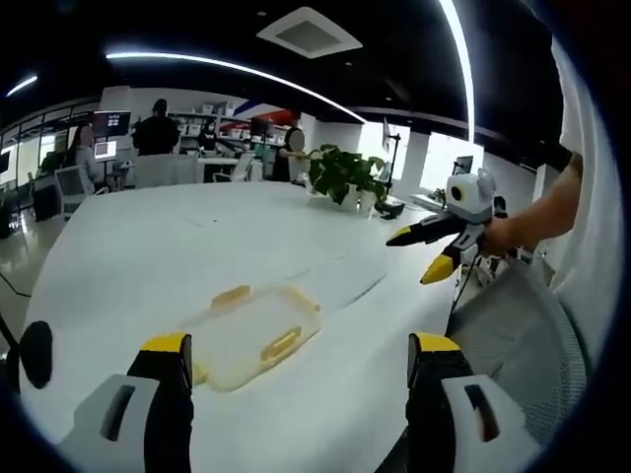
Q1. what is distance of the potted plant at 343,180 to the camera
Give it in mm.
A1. 855 mm

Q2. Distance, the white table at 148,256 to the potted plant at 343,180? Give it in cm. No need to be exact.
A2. 76 cm

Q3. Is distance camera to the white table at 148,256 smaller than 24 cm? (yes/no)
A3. No

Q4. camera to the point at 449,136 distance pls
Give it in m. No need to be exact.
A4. 3.88 m

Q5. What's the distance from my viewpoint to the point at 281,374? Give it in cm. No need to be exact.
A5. 19 cm

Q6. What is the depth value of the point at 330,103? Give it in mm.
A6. 4517 mm

